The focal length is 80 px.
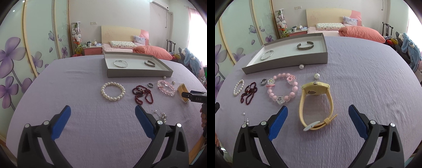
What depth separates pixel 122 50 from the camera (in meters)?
1.582

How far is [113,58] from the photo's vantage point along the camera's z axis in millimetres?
410

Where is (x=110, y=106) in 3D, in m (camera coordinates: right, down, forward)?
(0.018, 0.053, 0.187)

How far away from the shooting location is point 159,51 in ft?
3.461

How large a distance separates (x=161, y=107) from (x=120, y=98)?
12.2cm

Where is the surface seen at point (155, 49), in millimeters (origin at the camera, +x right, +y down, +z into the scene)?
(913, -620, 1081)

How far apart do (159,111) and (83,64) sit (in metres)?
0.359

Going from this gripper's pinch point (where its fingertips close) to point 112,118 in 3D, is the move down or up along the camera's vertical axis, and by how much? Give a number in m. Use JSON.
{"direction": "down", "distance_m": 0.040}

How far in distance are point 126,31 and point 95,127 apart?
7.818 ft

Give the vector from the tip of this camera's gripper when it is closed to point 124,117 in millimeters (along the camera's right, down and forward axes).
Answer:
(47, 39, 30)

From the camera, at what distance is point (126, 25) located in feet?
5.685

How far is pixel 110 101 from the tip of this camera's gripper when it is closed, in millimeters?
72

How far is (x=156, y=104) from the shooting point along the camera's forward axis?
181 millimetres

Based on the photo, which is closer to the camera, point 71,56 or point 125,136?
point 125,136

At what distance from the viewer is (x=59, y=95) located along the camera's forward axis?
0.216 meters

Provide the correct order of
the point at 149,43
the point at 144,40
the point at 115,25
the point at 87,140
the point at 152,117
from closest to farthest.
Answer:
the point at 152,117 → the point at 87,140 → the point at 115,25 → the point at 144,40 → the point at 149,43

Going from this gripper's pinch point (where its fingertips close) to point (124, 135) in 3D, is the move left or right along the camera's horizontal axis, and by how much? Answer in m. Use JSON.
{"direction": "right", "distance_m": 0.042}

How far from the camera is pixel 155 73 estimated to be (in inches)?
10.70

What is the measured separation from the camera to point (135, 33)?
1835 mm

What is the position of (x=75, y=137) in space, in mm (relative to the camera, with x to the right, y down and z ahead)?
(-55, 106, 126)

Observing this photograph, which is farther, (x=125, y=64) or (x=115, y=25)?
(x=115, y=25)

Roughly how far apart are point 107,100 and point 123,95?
0.147ft

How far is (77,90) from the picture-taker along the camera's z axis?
0.755 ft

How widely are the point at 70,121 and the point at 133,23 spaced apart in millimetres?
2600

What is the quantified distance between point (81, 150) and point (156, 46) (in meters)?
3.149

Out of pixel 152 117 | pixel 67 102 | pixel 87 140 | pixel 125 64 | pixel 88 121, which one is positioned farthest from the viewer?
pixel 125 64
